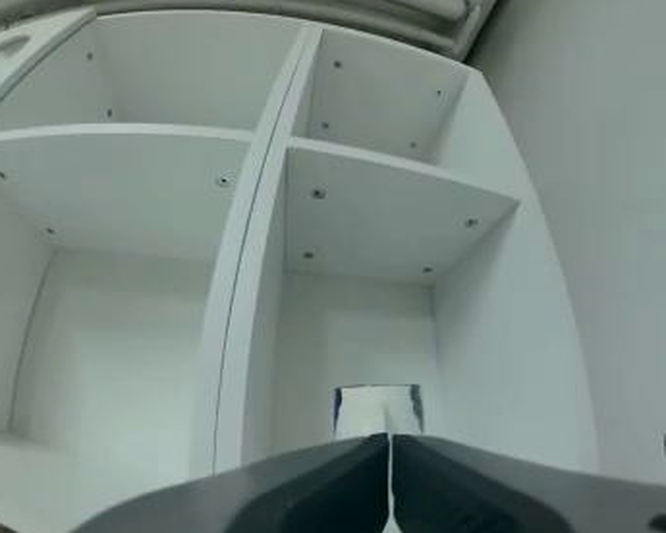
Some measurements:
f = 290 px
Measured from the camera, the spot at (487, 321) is 12.7 inches away.
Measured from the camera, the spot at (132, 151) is 10.4 inches away.
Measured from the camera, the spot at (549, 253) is 10.0 inches away.
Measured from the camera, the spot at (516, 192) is 11.4 inches away.
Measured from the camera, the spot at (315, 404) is 15.1 inches away.
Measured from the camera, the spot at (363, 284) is 18.7 inches away.
